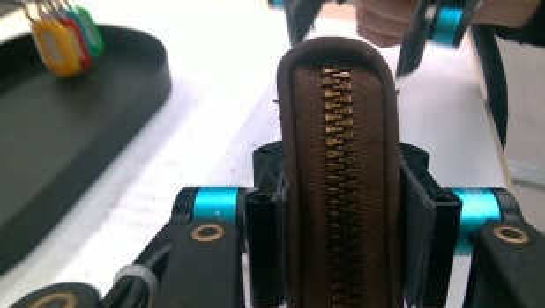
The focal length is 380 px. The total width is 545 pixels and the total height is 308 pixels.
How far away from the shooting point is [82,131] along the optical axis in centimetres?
31.1

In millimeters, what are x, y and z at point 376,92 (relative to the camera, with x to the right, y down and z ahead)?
(24, -14, 86)

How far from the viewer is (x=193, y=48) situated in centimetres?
42.4

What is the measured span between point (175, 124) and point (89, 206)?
0.319 ft

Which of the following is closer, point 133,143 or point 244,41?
point 133,143

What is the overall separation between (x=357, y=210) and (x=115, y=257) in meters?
0.182

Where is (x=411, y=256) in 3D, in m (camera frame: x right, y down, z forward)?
(0.031, 0.023, 0.082)

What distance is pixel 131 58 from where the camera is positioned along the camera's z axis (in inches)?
15.20

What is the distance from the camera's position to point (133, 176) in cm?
27.5

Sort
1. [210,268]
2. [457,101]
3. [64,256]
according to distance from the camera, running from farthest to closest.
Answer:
[457,101]
[64,256]
[210,268]

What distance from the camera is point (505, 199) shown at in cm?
8.2

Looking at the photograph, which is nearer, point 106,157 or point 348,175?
point 348,175

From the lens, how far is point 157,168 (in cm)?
28.2

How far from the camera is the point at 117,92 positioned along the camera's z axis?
0.353 meters

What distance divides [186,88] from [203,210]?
0.950ft

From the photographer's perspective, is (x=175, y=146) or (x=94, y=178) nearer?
(x=94, y=178)

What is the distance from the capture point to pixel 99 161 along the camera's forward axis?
270mm

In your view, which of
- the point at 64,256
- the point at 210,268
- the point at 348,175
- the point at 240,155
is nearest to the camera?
the point at 210,268

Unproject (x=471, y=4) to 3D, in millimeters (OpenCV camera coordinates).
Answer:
(87, -65, 162)

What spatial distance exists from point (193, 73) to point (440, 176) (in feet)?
0.812

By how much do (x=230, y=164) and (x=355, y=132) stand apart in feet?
0.675

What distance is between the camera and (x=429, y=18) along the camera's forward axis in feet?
0.532

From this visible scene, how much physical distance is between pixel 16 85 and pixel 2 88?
0.036 feet
